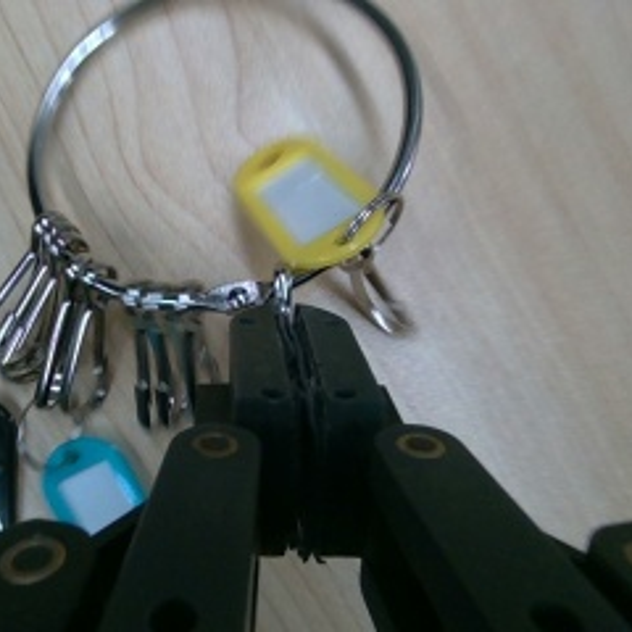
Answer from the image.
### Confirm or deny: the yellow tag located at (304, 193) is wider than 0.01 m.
yes

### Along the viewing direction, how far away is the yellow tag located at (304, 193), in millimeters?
137 mm

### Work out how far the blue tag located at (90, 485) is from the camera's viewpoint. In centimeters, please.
13.1 cm

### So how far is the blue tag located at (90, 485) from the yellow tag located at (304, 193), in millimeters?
84 mm

